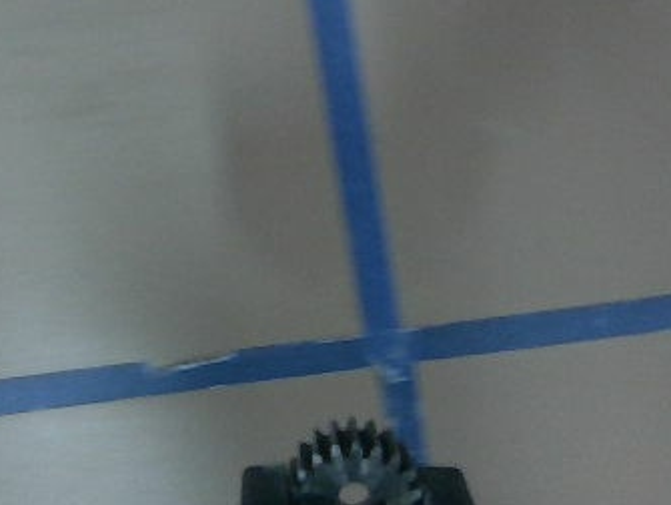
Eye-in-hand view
**How far into the scene is the point at (113, 49), counting from the camera?
[a] 14.7 in
[b] 8.7 in
[c] 25.1 in
[d] 42.8 in**
b

**what depth is the point at (155, 5) at
[a] 8.6 in
[b] 1.7 in
[c] 5.0 in
[d] 2.9 in**
a

**Okay, the point at (225, 17) versus the point at (171, 471): which one's closer to the camera?
[a] the point at (225, 17)
[b] the point at (171, 471)**
a

